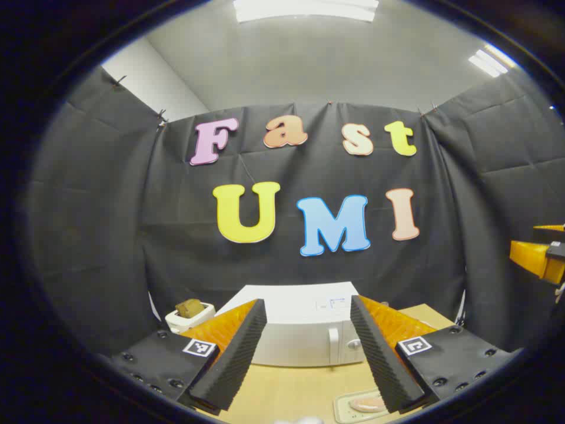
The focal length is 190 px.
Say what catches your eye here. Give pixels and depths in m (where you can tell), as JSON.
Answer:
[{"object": "microwave", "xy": [298, 330], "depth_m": 0.418}, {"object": "food", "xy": [367, 404]}]

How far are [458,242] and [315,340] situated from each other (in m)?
1.010

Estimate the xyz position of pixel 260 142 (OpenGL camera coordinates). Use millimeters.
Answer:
(-140, 461, -1040)

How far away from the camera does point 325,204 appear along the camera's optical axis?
3.077ft

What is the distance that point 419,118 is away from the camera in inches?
39.58

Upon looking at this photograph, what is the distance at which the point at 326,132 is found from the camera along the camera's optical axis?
1021 mm

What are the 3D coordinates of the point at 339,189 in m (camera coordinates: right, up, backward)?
(0.300, 0.134, -0.951)

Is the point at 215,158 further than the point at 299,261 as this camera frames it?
Yes

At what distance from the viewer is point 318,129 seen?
3.358ft

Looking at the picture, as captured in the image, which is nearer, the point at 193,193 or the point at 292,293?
the point at 292,293

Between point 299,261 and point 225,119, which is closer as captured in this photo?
point 299,261

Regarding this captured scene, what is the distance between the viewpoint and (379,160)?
38.28 inches

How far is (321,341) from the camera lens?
1.339ft

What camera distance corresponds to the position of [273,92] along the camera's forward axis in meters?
2.192

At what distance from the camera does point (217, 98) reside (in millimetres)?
2236

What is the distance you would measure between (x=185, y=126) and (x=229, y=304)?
49.57 inches

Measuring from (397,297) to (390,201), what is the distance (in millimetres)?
618

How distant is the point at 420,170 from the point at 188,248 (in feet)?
4.783
